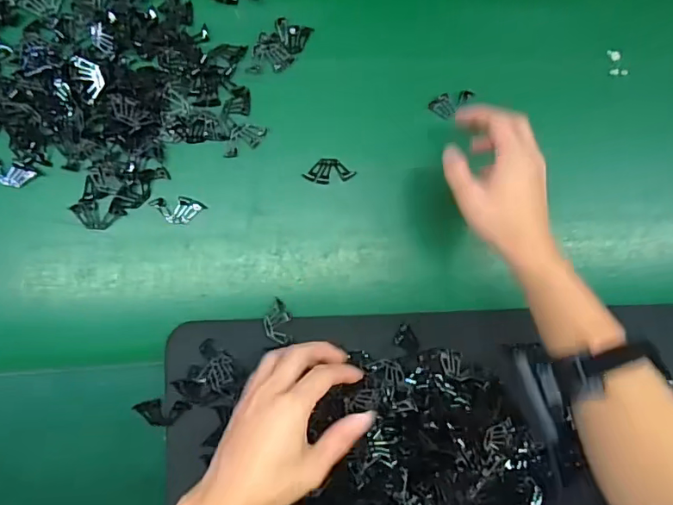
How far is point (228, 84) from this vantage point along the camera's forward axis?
49.8 centimetres

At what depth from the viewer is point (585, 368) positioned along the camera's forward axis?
0.370m

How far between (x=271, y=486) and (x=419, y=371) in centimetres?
20.5

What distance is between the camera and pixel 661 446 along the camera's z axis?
0.329 meters

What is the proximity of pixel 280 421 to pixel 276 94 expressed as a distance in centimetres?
31.7

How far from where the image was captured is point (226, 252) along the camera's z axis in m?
0.500

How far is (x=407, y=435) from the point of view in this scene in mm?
476

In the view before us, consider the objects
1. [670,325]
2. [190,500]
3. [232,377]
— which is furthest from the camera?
[670,325]

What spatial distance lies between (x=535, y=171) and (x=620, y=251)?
19.8 centimetres

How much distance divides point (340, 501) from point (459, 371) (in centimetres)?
16.6

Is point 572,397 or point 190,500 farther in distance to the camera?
point 572,397

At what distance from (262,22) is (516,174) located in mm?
290

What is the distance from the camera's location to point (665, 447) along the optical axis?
0.328 meters

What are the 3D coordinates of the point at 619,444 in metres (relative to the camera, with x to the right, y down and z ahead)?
(0.189, 0.129, 0.350)

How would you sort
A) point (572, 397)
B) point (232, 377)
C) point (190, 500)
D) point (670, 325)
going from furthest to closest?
point (670, 325), point (232, 377), point (572, 397), point (190, 500)

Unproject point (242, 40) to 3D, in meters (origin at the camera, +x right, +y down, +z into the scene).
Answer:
(-0.094, -0.211, 0.501)

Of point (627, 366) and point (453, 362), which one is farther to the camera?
point (453, 362)

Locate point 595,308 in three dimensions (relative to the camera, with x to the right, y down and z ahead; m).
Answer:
(0.191, 0.042, 0.386)

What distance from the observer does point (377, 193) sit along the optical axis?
1.701 feet

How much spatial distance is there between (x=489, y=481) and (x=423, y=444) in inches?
3.12

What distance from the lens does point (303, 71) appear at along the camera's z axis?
0.514 metres

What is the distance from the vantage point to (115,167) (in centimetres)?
47.5

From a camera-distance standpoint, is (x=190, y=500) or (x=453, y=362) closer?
(x=190, y=500)
